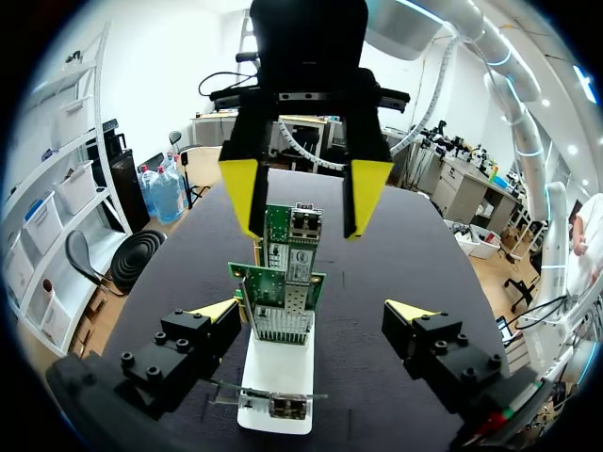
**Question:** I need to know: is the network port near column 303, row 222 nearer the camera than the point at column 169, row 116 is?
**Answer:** Yes

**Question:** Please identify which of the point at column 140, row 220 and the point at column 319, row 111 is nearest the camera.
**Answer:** The point at column 319, row 111

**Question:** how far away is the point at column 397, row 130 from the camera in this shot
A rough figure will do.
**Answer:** Around 2294 mm

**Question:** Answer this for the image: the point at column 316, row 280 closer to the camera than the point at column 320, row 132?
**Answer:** Yes

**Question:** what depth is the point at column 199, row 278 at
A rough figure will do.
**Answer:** Around 272 mm

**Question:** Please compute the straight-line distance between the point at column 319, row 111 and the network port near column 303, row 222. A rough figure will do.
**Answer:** Around 81 mm

